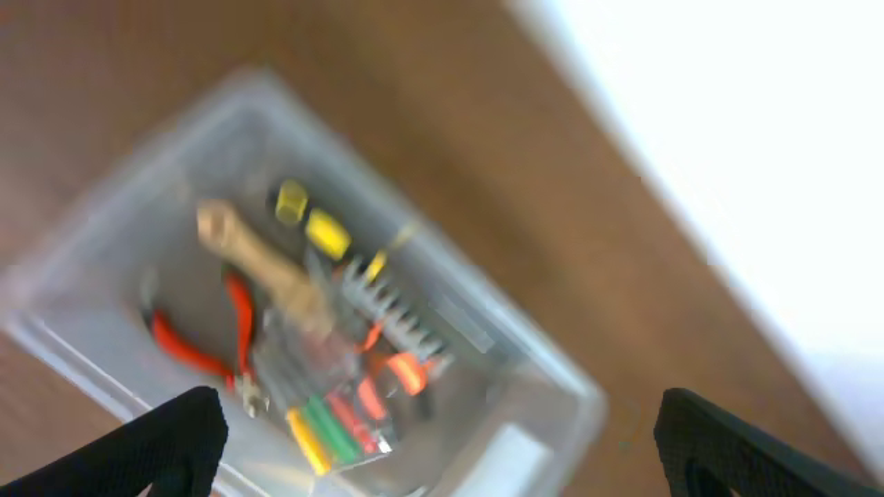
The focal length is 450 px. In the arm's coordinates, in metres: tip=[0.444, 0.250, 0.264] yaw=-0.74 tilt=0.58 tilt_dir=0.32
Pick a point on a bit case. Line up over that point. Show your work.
Bit case: at (339, 413)
Where the gripper would land: (334, 313)
Gap right in the image ≈ 0.005 m
Gap up in the image ≈ -0.078 m
Image right, in the arm's axes = (cos(yaw), sin(yaw)) = (cos(-0.74), sin(-0.74)) = (0.738, -0.674)
Image up, in the arm's axes = (-sin(yaw), cos(yaw)) = (0.674, 0.738)
Move = gap right × image right + gap up × image up = 0.005 × (0.738, -0.674) + (-0.078) × (0.674, 0.738) = (-0.049, -0.061) m
Goal = tip + move = (0.444, 0.250) + (-0.049, -0.061) = (0.395, 0.189) m
Length of the move = √((-0.049)² + (-0.061)²) = 0.078 m
Lined up before moving (within 0.02 m)? 0.078 ≥ 0.02, so no
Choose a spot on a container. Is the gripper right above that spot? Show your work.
Container: at (95, 298)
Where the gripper would land: (334, 313)
Gap right in the image ≈ -0.164 m
Gap up in the image ≈ 0.012 m
Image right, in the arm's axes = (cos(yaw), sin(yaw)) = (cos(-0.74), sin(-0.74)) = (0.738, -0.674)
Image up, in the arm's axes = (-sin(yaw), cos(yaw)) = (0.674, 0.738)
Move = gap right × image right + gap up × image up = -0.164 × (0.738, -0.674) + 0.012 × (0.674, 0.738) = (-0.113, 0.119) m
Goal = tip + move = (0.444, 0.250) + (-0.113, 0.119) = (0.331, 0.369) m
Length of the move = √((-0.113)² + 0.119²) = 0.164 m
Lined up (within 0.02 m)? 0.164 ≥ 0.02, so no
